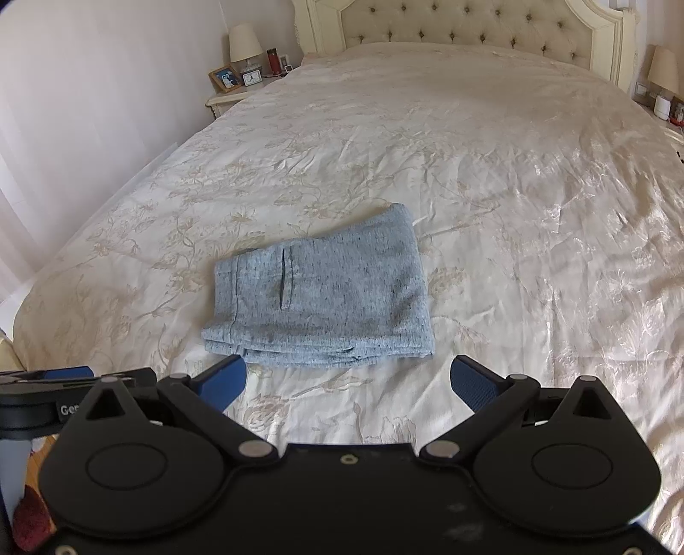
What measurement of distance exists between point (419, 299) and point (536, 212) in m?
0.288

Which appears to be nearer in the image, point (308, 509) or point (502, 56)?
point (308, 509)

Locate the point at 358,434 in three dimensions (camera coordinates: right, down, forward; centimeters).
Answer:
(1.1, 16.1, 32.5)

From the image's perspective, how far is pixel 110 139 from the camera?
134.8cm

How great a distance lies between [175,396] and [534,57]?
180.7 centimetres

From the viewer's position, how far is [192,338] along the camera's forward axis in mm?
446

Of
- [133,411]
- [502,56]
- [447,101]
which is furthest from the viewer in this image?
[502,56]

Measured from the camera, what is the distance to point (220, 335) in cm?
43.0

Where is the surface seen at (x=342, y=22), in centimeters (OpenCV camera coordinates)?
(-3.3, -158.0, 140.7)

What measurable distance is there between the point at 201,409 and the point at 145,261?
653mm

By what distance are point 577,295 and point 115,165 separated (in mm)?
2173

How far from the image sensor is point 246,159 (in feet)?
2.572

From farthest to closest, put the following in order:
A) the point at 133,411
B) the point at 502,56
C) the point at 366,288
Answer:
the point at 502,56 → the point at 366,288 → the point at 133,411

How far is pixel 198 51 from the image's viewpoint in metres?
1.595

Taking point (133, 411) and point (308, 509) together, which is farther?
point (133, 411)

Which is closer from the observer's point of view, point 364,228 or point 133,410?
point 133,410

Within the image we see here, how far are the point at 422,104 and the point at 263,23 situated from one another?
1.843m

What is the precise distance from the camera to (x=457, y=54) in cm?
115.1

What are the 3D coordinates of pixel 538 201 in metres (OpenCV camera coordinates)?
(0.354, -0.161, 0.502)

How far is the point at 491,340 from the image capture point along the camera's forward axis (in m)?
0.363

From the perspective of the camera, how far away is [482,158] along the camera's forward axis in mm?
609

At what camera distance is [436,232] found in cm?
49.2

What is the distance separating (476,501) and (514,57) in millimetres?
1726
